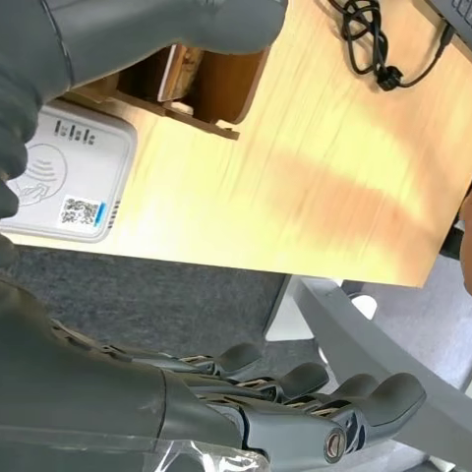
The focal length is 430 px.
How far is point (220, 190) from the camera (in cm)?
37.5
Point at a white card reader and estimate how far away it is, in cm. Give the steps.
Location: (71, 172)
Edges: (51, 237), (89, 110)
Span in pixels = sqrt((89 - 51)^2 + (237 - 110)^2) = 133 px
Physical span: about 8.5 cm
Depth = focal length * physical span / span in pixels = 430 * 8.5 / 133 = 27.5 cm
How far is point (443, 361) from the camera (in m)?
3.129
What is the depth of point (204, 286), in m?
1.448
